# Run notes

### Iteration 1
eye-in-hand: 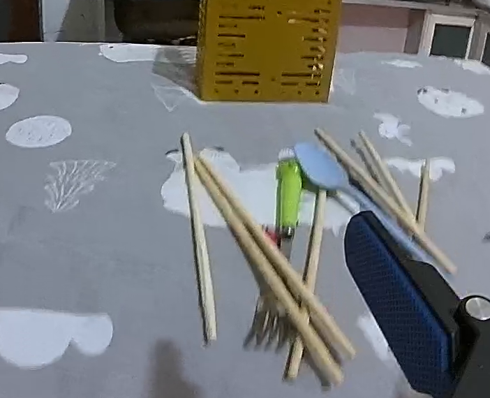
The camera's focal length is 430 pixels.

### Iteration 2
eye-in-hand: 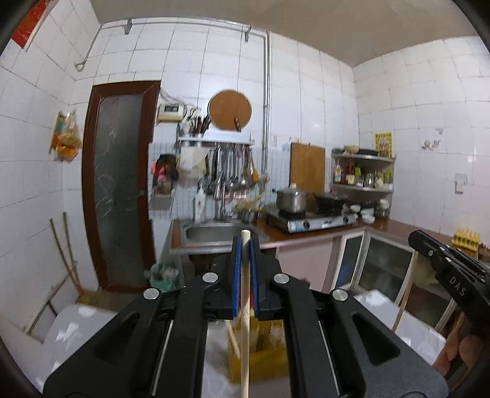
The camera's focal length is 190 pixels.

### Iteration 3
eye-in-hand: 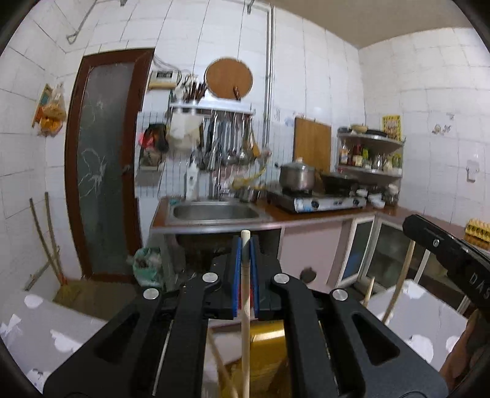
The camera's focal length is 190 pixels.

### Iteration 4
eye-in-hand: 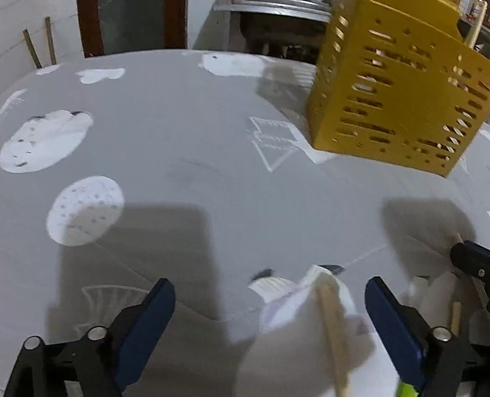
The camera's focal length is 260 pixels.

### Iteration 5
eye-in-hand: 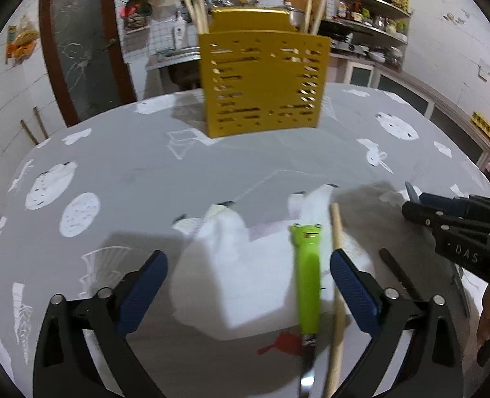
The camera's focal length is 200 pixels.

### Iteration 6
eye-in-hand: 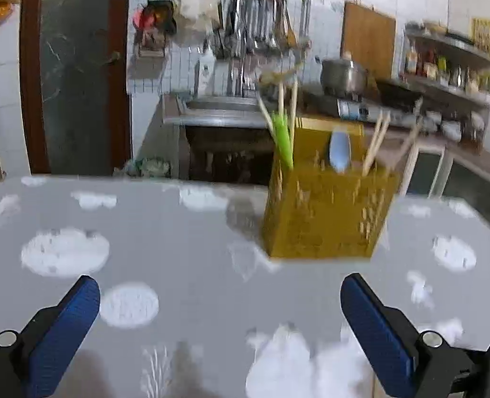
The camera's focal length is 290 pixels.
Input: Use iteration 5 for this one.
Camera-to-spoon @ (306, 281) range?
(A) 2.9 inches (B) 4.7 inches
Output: (B) 4.7 inches
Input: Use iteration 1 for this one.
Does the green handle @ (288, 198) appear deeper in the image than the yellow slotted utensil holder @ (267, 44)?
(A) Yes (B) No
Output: (B) No
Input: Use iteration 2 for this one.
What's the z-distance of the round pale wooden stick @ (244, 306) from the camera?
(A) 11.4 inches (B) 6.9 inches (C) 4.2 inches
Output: (C) 4.2 inches
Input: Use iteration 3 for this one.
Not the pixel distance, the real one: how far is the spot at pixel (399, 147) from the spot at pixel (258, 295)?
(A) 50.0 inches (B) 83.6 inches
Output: (B) 83.6 inches
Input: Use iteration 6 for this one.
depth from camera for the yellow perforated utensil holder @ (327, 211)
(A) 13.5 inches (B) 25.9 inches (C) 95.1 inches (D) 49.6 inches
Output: (A) 13.5 inches
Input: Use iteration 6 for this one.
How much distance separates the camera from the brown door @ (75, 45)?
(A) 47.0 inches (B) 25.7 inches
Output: (A) 47.0 inches
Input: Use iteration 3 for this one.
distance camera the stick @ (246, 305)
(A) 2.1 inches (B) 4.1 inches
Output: (B) 4.1 inches
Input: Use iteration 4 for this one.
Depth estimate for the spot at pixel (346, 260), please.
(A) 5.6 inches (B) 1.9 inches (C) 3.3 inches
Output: (A) 5.6 inches
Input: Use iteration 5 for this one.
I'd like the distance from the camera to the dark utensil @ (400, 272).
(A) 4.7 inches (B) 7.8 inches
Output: (A) 4.7 inches
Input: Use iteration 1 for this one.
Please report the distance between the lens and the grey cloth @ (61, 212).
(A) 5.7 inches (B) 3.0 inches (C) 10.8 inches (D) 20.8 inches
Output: (C) 10.8 inches
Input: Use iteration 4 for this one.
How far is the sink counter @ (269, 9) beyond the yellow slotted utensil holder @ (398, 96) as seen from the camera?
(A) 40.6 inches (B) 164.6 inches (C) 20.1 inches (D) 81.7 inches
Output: (C) 20.1 inches
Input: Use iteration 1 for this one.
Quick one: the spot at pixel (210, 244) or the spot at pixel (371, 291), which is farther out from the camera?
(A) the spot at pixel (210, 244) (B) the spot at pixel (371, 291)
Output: (A) the spot at pixel (210, 244)
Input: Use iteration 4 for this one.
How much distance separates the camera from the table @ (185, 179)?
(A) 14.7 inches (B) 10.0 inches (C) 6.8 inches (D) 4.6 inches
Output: (C) 6.8 inches
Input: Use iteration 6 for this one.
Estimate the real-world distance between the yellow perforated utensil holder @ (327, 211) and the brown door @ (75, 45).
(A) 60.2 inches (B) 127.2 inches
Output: (A) 60.2 inches
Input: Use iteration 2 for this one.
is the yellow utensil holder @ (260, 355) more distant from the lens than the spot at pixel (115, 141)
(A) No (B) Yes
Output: (A) No
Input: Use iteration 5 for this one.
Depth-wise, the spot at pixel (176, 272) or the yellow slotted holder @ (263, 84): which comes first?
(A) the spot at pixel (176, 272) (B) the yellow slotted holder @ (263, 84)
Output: (A) the spot at pixel (176, 272)
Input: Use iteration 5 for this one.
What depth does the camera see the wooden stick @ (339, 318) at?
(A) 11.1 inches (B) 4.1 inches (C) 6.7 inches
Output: (B) 4.1 inches
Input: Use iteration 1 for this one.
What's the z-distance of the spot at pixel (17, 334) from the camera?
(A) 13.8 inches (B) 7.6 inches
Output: (B) 7.6 inches
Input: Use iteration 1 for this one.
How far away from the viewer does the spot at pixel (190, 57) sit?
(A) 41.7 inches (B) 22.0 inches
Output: (B) 22.0 inches
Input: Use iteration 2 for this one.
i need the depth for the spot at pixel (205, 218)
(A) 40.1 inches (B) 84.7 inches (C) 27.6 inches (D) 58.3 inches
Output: (D) 58.3 inches
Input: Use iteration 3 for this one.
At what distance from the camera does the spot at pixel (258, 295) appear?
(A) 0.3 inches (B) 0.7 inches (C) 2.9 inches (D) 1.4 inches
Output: (C) 2.9 inches
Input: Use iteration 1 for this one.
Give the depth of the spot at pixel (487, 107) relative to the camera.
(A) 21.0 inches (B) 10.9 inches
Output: (A) 21.0 inches
